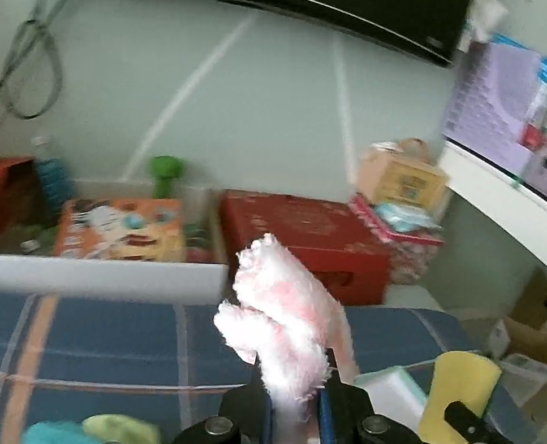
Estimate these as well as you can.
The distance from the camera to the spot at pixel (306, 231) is 29 inches.
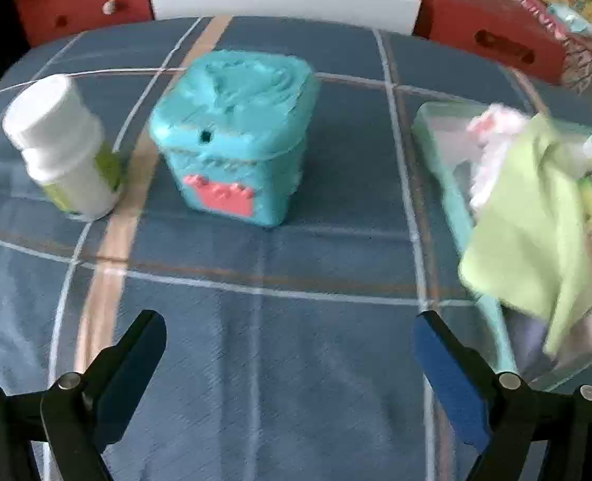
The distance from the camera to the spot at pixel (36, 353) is 6 inches.
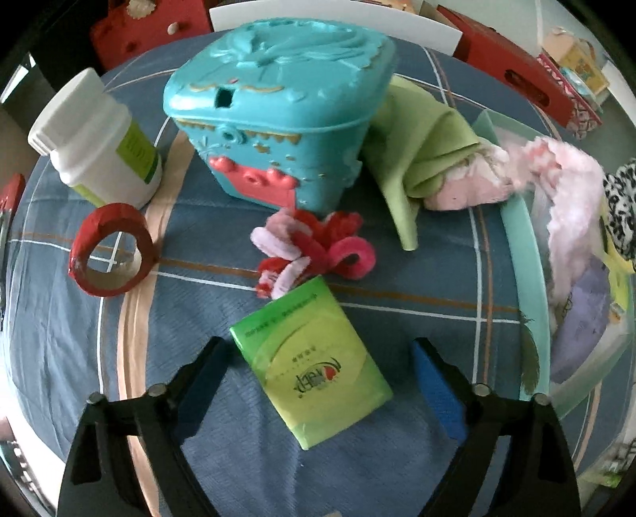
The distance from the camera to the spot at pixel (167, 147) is 5 inches.
